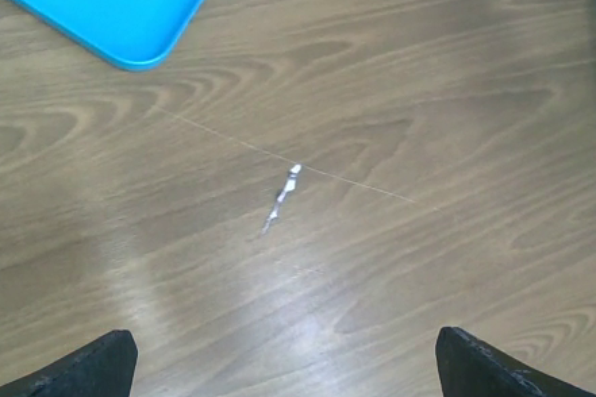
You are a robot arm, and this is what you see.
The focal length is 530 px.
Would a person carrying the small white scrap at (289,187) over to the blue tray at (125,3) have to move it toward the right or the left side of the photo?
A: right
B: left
B
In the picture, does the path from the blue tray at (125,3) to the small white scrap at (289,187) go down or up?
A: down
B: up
A
